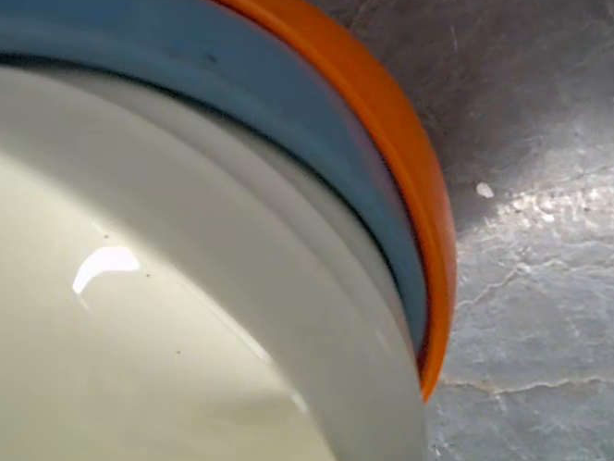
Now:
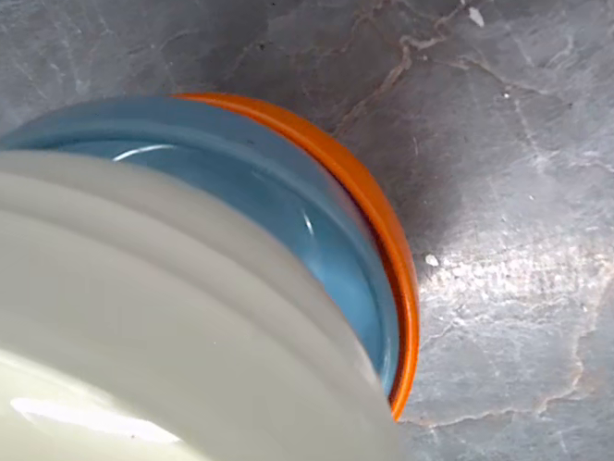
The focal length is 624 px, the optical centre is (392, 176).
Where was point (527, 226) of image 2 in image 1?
[612, 141]
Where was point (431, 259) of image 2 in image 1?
[484, 189]
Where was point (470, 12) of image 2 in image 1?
out of view
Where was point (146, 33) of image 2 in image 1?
out of view
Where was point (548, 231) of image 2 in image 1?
out of view
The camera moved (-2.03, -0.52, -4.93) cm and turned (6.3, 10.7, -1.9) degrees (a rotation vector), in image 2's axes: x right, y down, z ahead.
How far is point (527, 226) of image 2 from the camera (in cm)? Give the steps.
In image 1: (612, 141)
Lens distortion: small
Without the rotation = (612, 141) rotated by (-6.3, -10.7, 1.9) degrees = (488, 215)
Shift in x = 488 - 527 = -39 px
Pixels from centre = 488 - 392 = 96 px
Depth = (focal length * move right - pixels from centre * move ahead) / shift = (624 * (-2.03) - 96 * (-4.93)) / (-39) = (-1266.72 - (-473.28)) / (-39) = -793.44 / (-39) = 20.3 cm
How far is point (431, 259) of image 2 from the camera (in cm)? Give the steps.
In image 1: (484, 189)
Lens distortion: small
Without the rotation = (484, 189) rotated by (-6.3, -10.7, 1.9) degrees = (365, 259)
Shift in x = 365 - 431 = -66 px
Pixels from centre = 365 - 392 = -27 px
Depth = (focal length * move right - pixels from centre * move ahead) / shift = (624 * (-2.03) - (-27) * (-4.93)) / (-66) = (-1266.72 - 133.11) / (-66) = -1399.83 / (-66) = 21.2 cm
